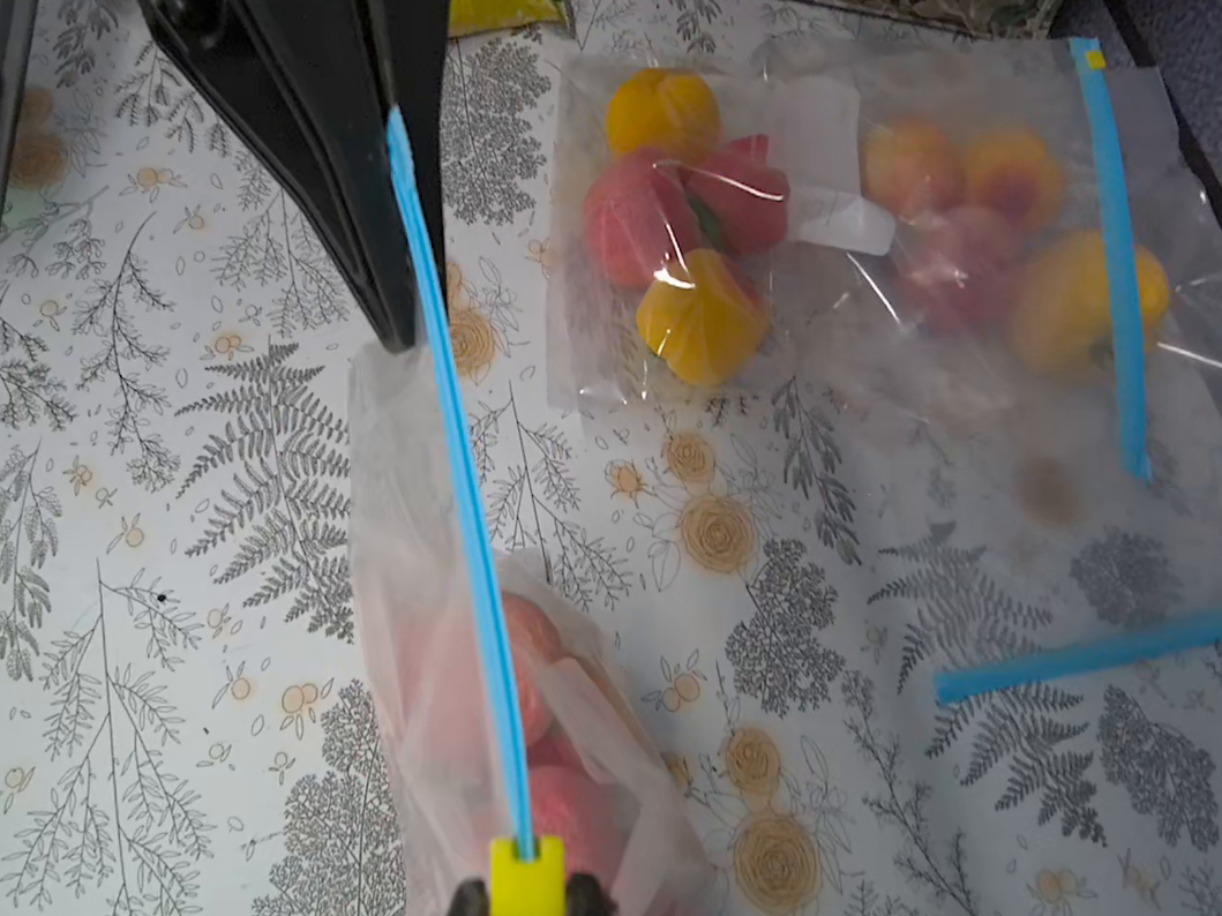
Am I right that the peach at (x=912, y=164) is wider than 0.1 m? Nope.
